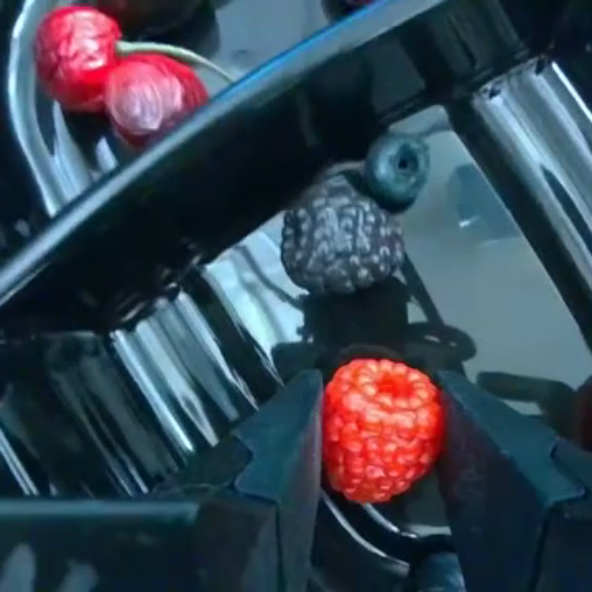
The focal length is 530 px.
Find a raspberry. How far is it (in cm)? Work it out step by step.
Pixel: (379, 430)
Edge pixels: (383, 359), (383, 502)
Size in pixels = 502 - 359 = 143 px
Physical size: about 2.7 cm
Distance from the camera = focal length * physical size / size in pixels = 530 * 2.7 / 143 = 10.0 cm
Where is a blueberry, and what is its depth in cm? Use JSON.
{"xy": [398, 168], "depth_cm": 13.0}
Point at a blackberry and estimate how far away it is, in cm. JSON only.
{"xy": [342, 249], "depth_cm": 12.1}
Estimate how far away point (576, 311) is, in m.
0.141
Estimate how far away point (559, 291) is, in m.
0.141
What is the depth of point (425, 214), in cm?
14.2
